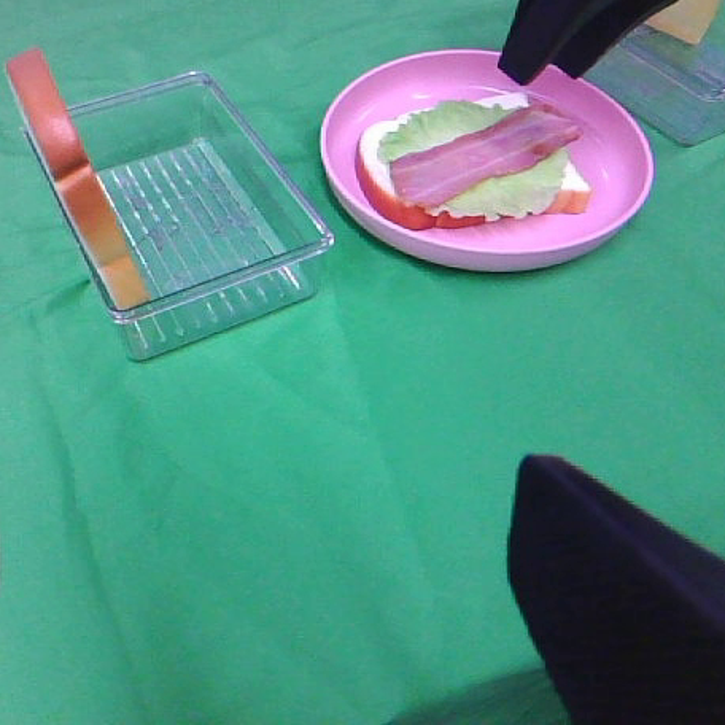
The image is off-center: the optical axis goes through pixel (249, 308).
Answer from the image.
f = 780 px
Q1. Give the vector from the gripper fingertips to the lettuce in inches, in the camera frame with x right, y down, z forward.
A1. [6.7, -4.1, 14.6]

Q2. In inches, what are the coordinates of the bacon in a camera-aligned frame (x right, y down, z forward) whose origin is the gripper's fingertip point?
A2. [4.6, -4.5, 14.7]

